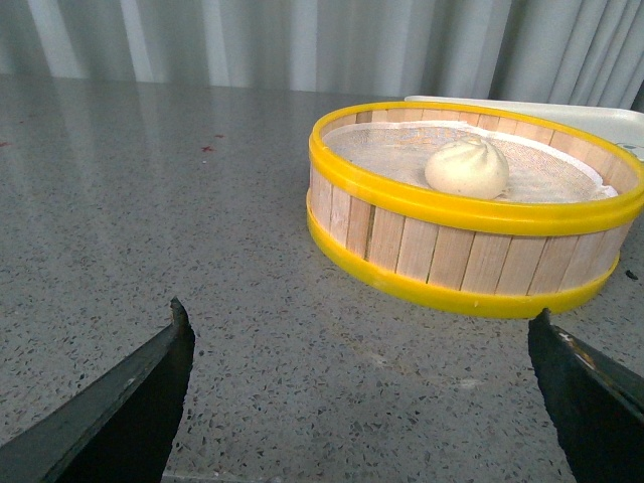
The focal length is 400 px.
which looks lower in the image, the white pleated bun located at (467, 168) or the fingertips The fingertips are lower in the image.
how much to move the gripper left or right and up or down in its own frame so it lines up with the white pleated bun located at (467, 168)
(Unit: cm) Aligning the claw with the white pleated bun located at (467, 168) in the gripper's frame takes 9.0 cm to the right and 2.0 cm down.
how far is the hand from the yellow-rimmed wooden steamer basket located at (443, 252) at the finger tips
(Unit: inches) 4.8 in from the fingertips.
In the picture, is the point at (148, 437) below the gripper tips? Yes.
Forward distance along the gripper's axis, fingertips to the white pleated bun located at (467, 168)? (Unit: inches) Approx. 7.2 in.
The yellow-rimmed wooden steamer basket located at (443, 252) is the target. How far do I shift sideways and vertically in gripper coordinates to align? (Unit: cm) Shift 5.4 cm to the right and 3.7 cm down.
